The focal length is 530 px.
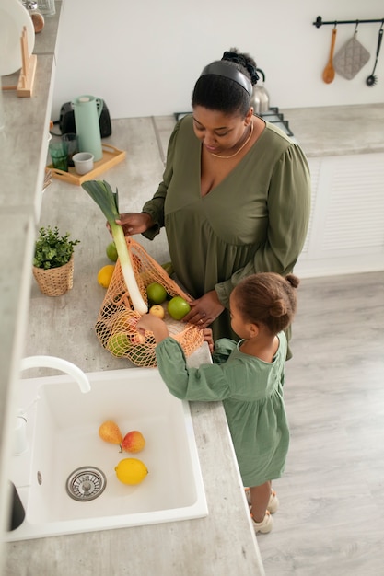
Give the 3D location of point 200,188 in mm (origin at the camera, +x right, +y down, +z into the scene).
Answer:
(25, -296, 1580)

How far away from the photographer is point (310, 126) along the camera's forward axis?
9.61ft

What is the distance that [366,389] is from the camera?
268 cm

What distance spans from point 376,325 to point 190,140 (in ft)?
6.26

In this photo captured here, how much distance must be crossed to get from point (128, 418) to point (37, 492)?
0.38m

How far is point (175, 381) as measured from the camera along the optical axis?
1340mm

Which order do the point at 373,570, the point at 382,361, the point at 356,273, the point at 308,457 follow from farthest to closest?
1. the point at 356,273
2. the point at 382,361
3. the point at 308,457
4. the point at 373,570

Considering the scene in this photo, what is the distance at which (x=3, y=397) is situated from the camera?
460 mm

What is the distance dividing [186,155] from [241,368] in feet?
2.23

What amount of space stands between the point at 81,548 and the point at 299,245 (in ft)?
3.25

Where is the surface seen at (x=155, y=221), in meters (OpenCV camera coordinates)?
(-0.13, -0.23, 1.86)

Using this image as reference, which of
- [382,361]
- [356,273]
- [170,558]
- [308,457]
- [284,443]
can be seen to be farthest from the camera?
[356,273]

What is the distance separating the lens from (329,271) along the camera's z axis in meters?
3.35

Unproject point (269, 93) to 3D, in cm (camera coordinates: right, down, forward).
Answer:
(44, -110, 302)

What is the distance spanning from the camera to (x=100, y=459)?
1.52 m

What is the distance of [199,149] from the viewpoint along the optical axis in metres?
1.59

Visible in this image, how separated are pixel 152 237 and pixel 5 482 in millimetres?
1541

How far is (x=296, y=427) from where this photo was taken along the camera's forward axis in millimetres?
2504

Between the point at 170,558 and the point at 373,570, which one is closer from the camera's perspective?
the point at 170,558

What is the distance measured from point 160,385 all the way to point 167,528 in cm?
45

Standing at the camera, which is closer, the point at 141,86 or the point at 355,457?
the point at 355,457

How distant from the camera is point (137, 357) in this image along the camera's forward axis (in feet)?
4.94

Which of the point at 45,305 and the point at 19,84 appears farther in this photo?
the point at 45,305
